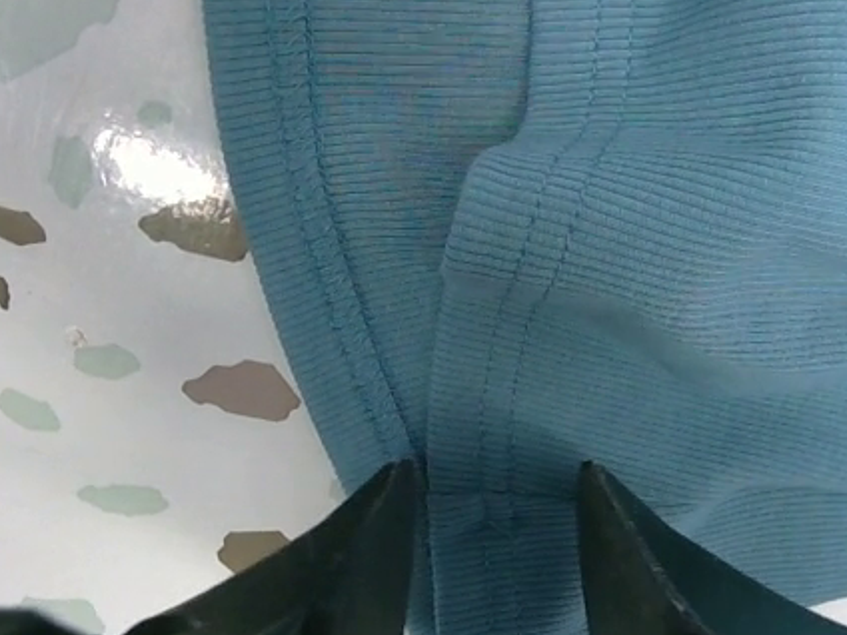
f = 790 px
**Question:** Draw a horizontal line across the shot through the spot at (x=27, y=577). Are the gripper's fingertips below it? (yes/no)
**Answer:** no

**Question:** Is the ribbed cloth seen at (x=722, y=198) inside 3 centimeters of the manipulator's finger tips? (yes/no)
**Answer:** no

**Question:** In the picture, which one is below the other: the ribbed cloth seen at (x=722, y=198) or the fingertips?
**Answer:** the fingertips

